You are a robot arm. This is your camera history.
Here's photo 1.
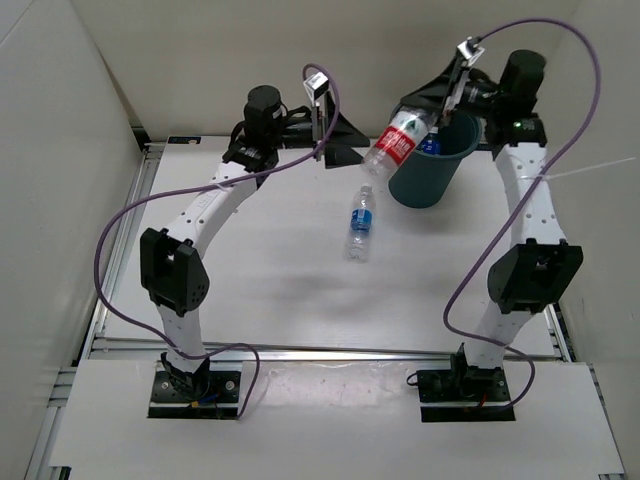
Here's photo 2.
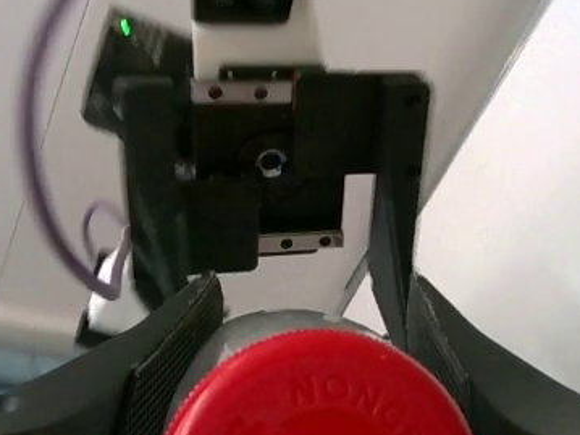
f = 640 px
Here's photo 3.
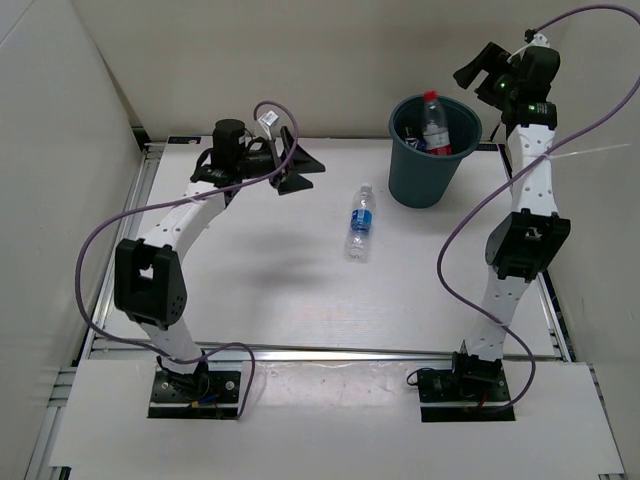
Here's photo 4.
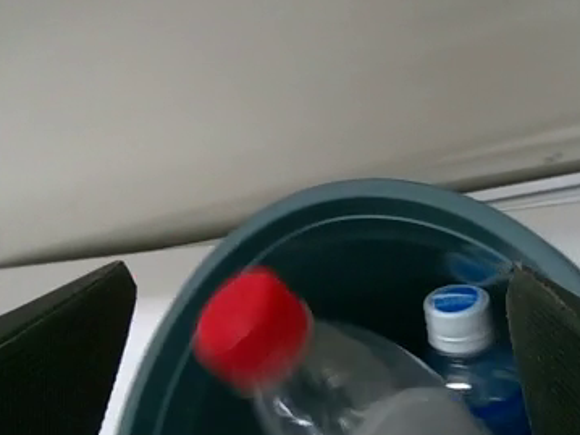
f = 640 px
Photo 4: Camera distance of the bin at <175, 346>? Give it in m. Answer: 0.306 metres.
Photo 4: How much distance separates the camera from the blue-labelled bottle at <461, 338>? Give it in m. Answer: 0.299 metres.
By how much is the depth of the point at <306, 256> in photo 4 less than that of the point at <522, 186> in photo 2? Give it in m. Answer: 0.457 metres.
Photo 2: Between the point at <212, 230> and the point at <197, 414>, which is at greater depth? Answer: The point at <212, 230>.
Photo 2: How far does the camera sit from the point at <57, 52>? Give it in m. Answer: 0.849 metres.
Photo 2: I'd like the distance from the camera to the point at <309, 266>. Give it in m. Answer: 1.118 metres.
